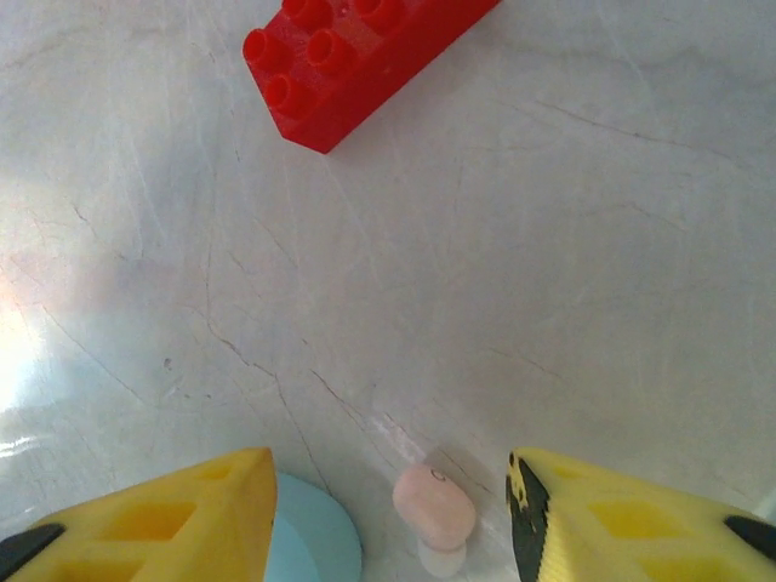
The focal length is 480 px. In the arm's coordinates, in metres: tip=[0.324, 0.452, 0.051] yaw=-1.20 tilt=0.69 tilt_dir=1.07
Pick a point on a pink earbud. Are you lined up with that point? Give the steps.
Pink earbud: pixel (433, 507)
Where the gripper would land, going straight down: (454, 431)
Error right in the picture ≈ -0.002 m
Error up in the picture ≈ -0.017 m
Picture right, in the arm's axes = (cos(yaw), sin(yaw)) = (cos(-1.20), sin(-1.20)) = (0.362, -0.932)
Picture up, in the arm's axes = (-sin(yaw), cos(yaw)) = (0.932, 0.362)
Move = error right · picture right + error up · picture up = -0.002 · (0.362, -0.932) + (-0.017) · (0.932, 0.362) = (-0.017, -0.004) m
Target = tip + move = (0.324, 0.452) + (-0.017, -0.004) = (0.307, 0.448) m
Length of the move = √((-0.017)² + (-0.004)²) = 0.017 m
Lined up (within 0.02 m)? 0.017 < 0.02, so yes
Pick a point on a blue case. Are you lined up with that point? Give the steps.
Blue case: pixel (318, 534)
Where the gripper would land, going straight down: (454, 431)
Error right in the picture ≈ -0.033 m
Error up in the picture ≈ -0.027 m
Picture right, in the arm's axes = (cos(yaw), sin(yaw)) = (cos(-1.20), sin(-1.20)) = (0.362, -0.932)
Picture up, in the arm's axes = (-sin(yaw), cos(yaw)) = (0.932, 0.362)
Move = error right · picture right + error up · picture up = -0.033 · (0.362, -0.932) + (-0.027) · (0.932, 0.362) = (-0.037, 0.021) m
Target = tip + move = (0.324, 0.452) + (-0.037, 0.021) = (0.287, 0.473) m
Length of the move = √((-0.037)² + 0.021²) = 0.043 m
Lined up (within 0.02 m)? 0.043 ≥ 0.02, so no
